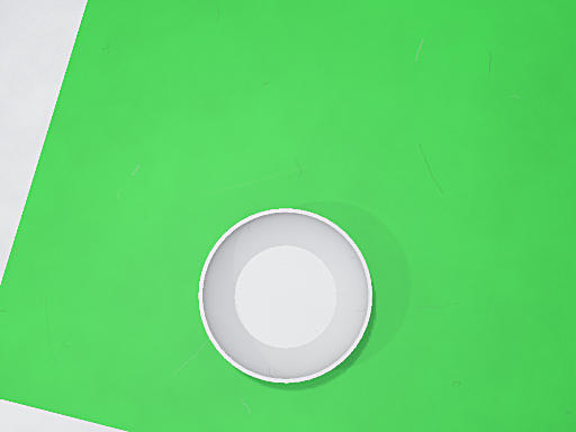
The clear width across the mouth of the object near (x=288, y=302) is 3.3 inches.
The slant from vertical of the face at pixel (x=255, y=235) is 44 deg.
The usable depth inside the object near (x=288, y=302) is 0.8 inches.
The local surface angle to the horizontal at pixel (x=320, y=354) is 47 deg.
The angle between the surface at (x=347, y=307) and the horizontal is 41 deg.
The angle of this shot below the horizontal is 81 deg.
